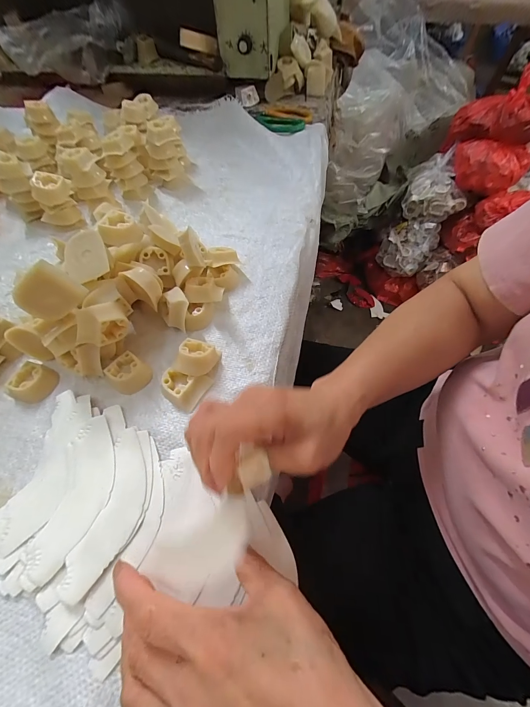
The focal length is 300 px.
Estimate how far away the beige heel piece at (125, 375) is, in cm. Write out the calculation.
Endpoints: (115, 358), (142, 389)
Real size ~ 4.0 cm
Size in the image = sqrt((142 - 115)**2 + (389 - 358)**2) = 41 px
Distance from the camera = focal length * real size / size in the image = 300 * 4.0 / 41 = 29.3 cm
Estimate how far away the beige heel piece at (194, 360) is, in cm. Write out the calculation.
Endpoints: (178, 349), (218, 363)
Real size ~ 4.2 cm
Size in the image = sqrt((218 - 178)**2 + (363 - 349)**2) = 42 px
Distance from the camera = focal length * real size / size in the image = 300 * 4.2 / 42 = 30.0 cm
